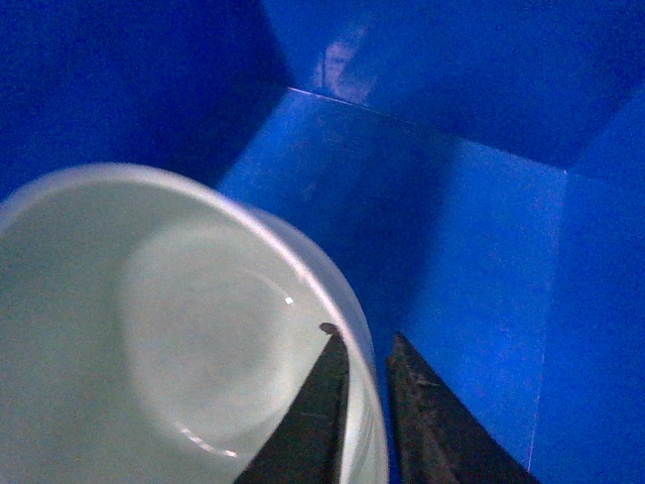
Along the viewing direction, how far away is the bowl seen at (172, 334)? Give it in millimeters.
I'd estimate 141 mm.

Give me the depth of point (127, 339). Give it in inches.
I'd estimate 5.6 in.

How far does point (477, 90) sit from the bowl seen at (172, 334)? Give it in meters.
Looks like 0.287 m.

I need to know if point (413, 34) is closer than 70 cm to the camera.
yes

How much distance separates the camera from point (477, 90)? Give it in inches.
Roughly 12.3 in.

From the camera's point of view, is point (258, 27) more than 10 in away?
yes

